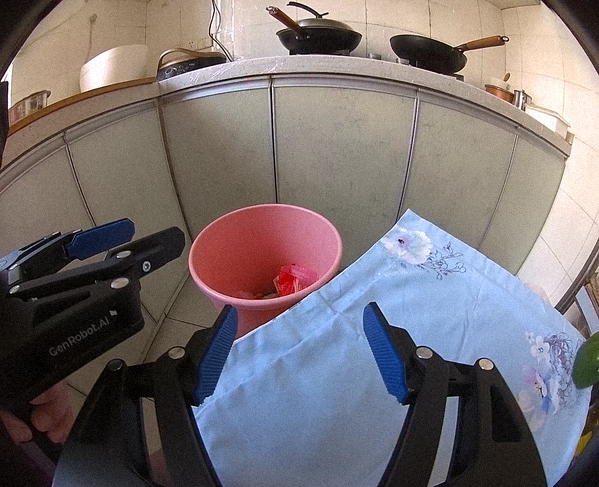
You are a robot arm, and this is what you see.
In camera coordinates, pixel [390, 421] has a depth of 0.157 m.
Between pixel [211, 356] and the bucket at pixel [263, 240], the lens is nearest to pixel [211, 356].
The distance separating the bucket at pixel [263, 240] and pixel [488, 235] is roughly 0.862 m.
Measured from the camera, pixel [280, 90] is 0.512 m away.
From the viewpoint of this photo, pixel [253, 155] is 0.646 m away.
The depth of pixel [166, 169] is 0.672 m.
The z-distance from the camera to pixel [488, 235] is 0.696 m.
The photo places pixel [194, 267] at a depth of 0.304 m.
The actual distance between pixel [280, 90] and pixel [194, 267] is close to 0.506 m.
